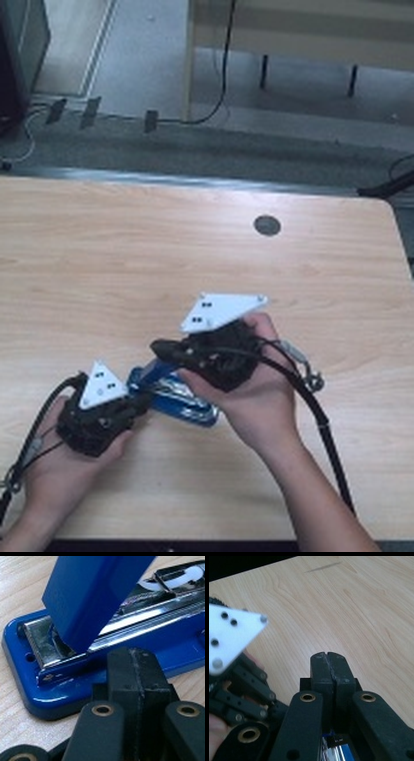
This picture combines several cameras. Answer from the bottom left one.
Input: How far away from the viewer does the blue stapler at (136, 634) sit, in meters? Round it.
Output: I'd say 0.11 m.
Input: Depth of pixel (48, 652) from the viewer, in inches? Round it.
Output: It's about 4 in away.
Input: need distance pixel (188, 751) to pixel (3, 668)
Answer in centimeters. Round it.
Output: It comes to 9 cm.
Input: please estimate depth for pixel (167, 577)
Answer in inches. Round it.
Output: I'd say 5 in.
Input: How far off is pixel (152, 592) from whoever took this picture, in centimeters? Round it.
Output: Looks like 12 cm.
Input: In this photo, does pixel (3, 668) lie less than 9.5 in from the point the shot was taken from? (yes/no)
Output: Yes.
